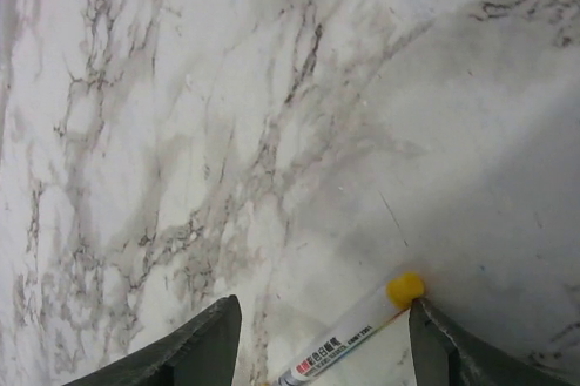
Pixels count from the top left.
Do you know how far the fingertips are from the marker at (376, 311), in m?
About 0.020 metres

